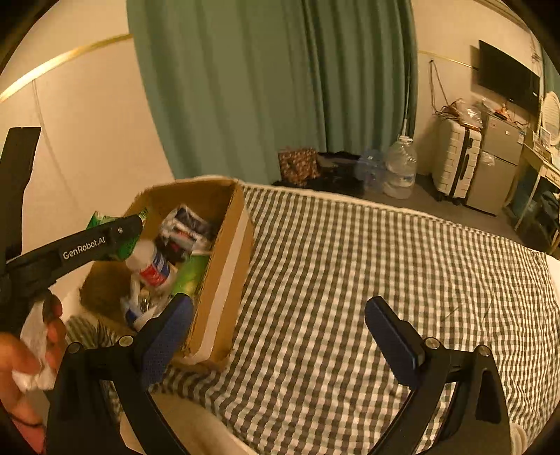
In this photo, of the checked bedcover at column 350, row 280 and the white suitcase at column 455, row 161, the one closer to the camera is the checked bedcover.
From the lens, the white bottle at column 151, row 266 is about 27.5 cm away.
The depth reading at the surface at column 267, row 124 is 115.0 cm.
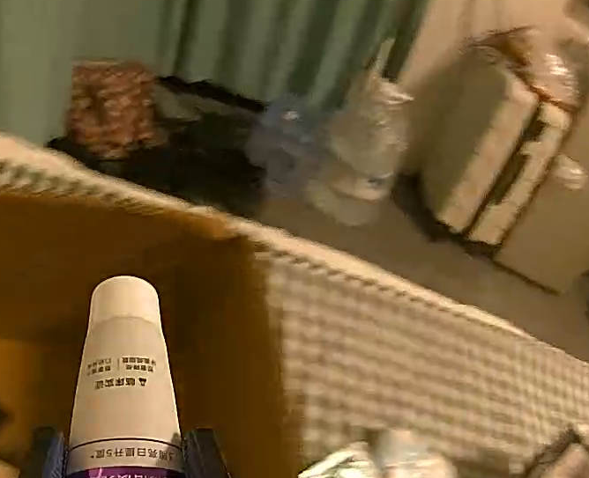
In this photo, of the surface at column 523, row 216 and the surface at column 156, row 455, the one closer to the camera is the surface at column 156, row 455.
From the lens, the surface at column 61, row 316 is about 32.6 cm away.
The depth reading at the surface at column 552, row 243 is 179.6 cm.
